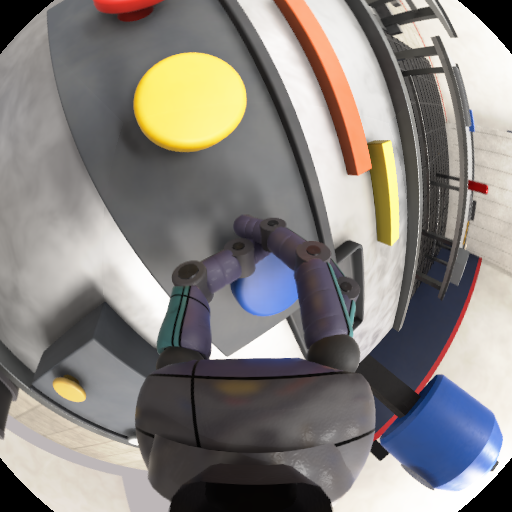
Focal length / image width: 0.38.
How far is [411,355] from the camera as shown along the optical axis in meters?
2.27

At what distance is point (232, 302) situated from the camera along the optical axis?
0.448 feet

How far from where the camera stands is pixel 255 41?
2.69 inches

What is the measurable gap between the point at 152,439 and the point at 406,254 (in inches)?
20.16

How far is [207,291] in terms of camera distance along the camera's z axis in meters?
0.07

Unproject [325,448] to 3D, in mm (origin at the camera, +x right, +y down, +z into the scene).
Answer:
(10, 29, 18)

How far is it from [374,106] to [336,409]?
33.8 cm

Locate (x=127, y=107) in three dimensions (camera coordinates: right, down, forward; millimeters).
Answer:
(-67, -77, 66)

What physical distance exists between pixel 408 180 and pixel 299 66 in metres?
0.29

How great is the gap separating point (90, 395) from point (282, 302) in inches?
7.64

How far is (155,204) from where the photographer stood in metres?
0.09

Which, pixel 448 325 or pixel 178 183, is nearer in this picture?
pixel 178 183

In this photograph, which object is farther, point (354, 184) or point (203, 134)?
point (354, 184)

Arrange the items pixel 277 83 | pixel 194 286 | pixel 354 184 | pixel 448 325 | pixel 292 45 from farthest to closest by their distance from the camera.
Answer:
pixel 448 325
pixel 354 184
pixel 292 45
pixel 277 83
pixel 194 286

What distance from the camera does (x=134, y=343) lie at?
13.9 cm

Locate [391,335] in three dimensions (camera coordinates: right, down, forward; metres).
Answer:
(2.451, 1.438, 2.762)

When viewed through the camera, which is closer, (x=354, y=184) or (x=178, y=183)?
(x=178, y=183)

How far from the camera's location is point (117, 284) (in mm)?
140

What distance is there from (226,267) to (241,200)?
5.6cm

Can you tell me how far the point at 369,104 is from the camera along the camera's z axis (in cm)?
18.7

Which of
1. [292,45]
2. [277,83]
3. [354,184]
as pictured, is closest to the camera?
[277,83]

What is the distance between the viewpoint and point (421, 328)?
251.8cm

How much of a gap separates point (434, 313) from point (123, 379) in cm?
442.4
